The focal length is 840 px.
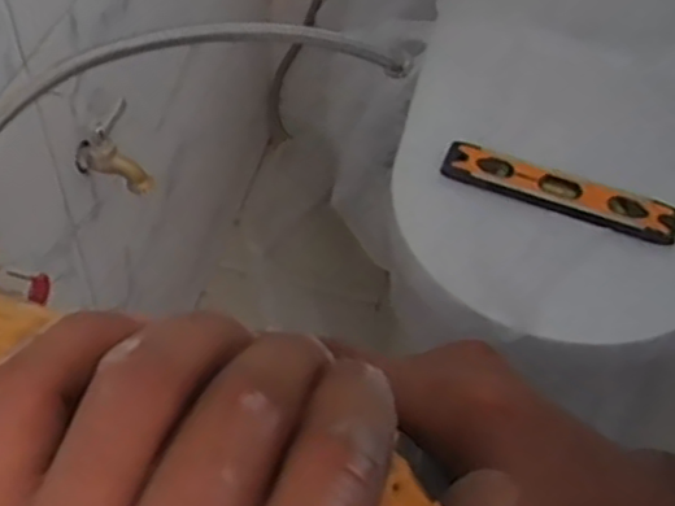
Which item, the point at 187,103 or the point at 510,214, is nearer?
the point at 510,214

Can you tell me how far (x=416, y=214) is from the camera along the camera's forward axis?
788mm

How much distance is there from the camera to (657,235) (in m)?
0.787

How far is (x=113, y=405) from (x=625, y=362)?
649 mm

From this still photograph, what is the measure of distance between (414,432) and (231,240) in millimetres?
1073

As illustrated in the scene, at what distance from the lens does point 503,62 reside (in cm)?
89.5

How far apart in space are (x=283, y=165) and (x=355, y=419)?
44.73 inches

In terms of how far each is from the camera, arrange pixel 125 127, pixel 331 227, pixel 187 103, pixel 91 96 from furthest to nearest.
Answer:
1. pixel 331 227
2. pixel 187 103
3. pixel 125 127
4. pixel 91 96

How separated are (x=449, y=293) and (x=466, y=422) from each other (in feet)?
1.699

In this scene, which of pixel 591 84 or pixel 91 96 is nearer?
pixel 91 96

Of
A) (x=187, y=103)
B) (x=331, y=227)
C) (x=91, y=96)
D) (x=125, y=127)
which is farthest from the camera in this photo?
(x=331, y=227)

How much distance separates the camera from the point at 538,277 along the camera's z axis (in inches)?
29.87

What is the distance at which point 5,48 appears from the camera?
59.1 cm

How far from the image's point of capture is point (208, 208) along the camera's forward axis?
1.165m

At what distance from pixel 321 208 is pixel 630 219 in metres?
0.464

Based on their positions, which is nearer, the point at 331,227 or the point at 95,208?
the point at 95,208

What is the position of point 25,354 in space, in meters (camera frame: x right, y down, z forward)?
(-0.065, 0.021, 0.172)

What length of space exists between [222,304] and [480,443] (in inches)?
39.79

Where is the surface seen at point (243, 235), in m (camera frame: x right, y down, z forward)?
(-0.143, -0.027, 1.265)

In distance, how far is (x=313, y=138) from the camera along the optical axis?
1.261 m

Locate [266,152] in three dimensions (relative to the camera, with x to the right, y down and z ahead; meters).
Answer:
(-0.116, -0.165, 1.368)

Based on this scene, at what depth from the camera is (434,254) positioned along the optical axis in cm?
76.2

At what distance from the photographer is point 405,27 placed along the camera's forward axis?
95.6 cm
